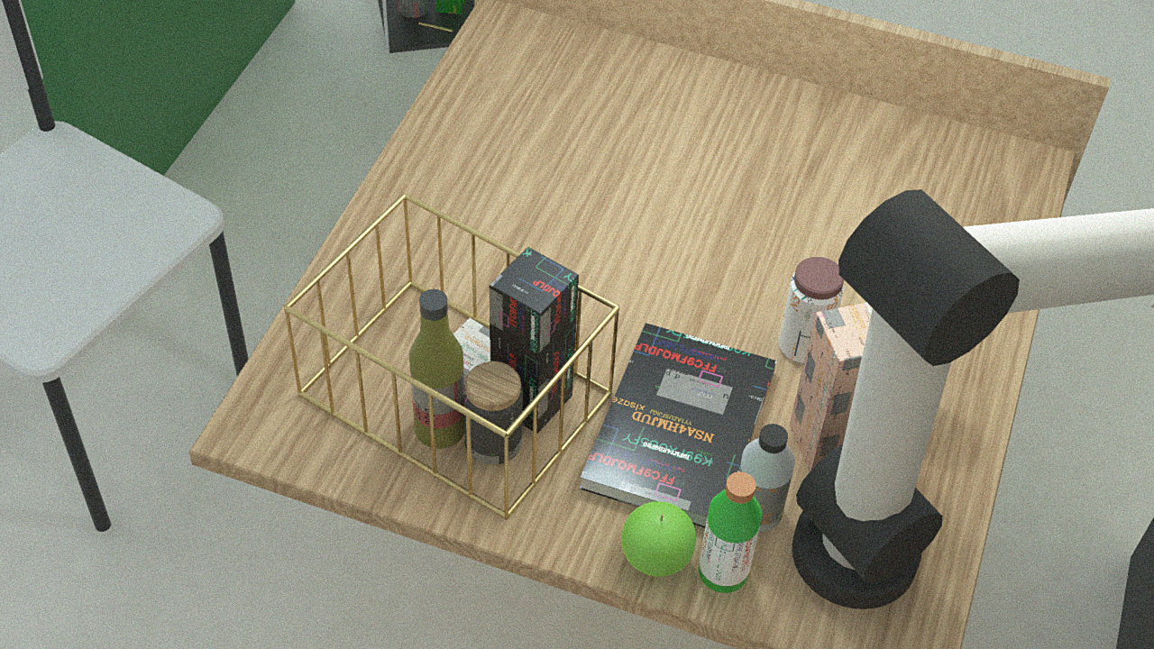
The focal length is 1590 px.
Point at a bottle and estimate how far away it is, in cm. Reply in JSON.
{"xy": [770, 472], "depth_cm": 170.2}
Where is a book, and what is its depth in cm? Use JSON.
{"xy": [678, 422], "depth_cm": 184.8}
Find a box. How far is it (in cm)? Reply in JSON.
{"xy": [535, 327], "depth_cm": 171.4}
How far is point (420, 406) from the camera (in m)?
1.788
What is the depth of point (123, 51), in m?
3.043
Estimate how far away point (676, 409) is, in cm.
186.0
